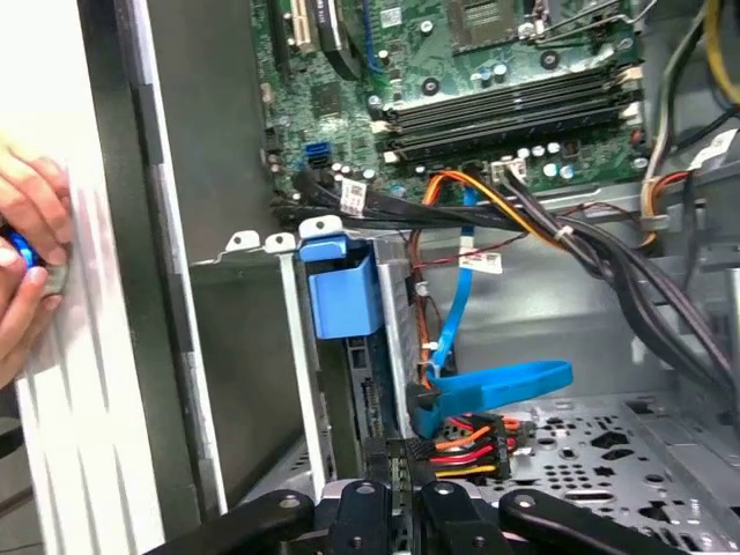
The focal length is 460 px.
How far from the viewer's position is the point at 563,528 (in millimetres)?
94

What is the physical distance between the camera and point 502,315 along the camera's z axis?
322mm

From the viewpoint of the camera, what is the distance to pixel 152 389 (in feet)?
0.604

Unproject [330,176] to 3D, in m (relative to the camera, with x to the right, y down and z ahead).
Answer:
(-0.025, -0.072, 0.312)

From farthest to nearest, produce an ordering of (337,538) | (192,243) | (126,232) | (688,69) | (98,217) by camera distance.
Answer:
(98,217)
(688,69)
(192,243)
(126,232)
(337,538)

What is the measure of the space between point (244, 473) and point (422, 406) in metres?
0.112

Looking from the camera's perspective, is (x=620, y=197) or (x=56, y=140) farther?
(x=56, y=140)

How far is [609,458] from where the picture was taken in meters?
0.242

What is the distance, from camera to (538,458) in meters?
0.256

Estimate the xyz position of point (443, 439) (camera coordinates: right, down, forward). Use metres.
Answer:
(0.030, 0.062, 0.180)

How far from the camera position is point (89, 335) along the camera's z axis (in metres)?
0.404

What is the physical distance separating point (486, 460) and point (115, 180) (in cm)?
18.4

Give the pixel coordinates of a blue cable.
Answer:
(497, 383)

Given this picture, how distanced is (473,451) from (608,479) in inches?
3.73

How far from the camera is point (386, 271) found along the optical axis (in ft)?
0.616

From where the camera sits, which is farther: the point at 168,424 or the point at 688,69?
the point at 688,69

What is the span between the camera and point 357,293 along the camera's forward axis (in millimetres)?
180

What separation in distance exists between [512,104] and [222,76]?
180mm
